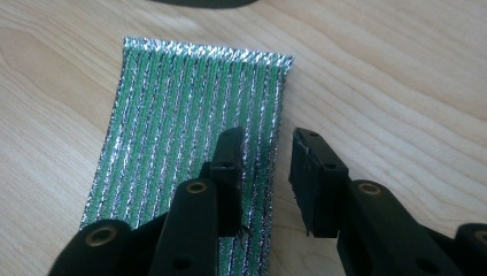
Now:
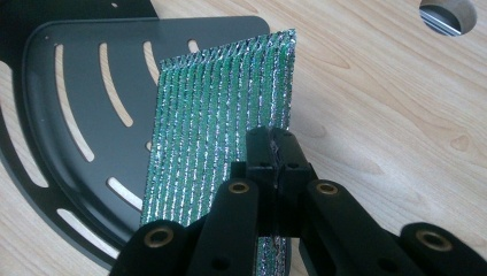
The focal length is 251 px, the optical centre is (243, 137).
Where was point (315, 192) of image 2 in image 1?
on the gripper
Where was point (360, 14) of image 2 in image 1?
out of view
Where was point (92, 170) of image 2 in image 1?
out of view
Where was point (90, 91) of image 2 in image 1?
out of view
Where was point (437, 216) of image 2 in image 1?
out of view
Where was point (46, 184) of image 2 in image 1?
out of view
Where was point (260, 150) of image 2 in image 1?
on the gripper
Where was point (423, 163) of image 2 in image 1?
out of view
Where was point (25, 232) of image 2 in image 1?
out of view
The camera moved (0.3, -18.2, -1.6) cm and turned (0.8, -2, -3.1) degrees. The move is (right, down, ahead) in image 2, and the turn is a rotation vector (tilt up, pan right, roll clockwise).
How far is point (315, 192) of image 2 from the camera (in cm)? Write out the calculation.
In image 1: it moves with the camera, so can't triangulate
Depth by eye ≈ 7.2 cm
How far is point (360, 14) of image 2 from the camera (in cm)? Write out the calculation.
In image 1: out of view, so can't triangulate
Depth by eye ≈ 22.9 cm
